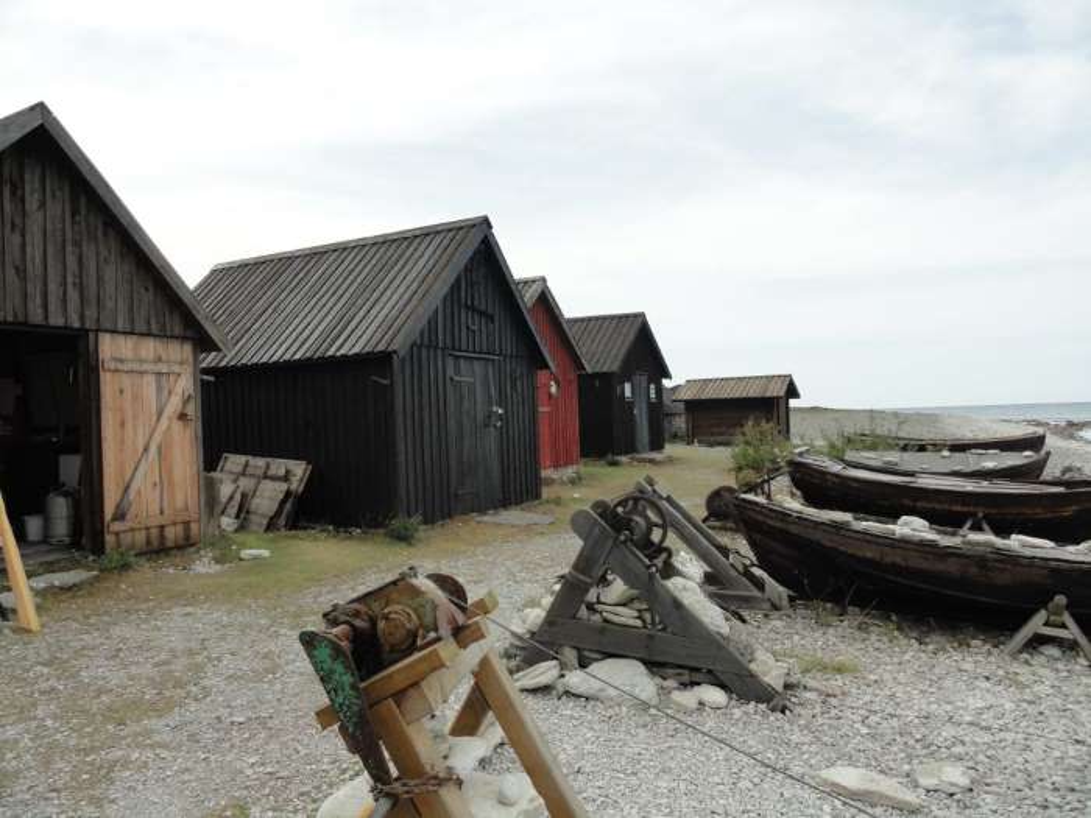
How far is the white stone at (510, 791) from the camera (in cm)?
399.4
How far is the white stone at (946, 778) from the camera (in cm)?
447.7
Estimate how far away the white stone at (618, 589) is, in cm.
649.2
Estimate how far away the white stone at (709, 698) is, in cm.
563.3
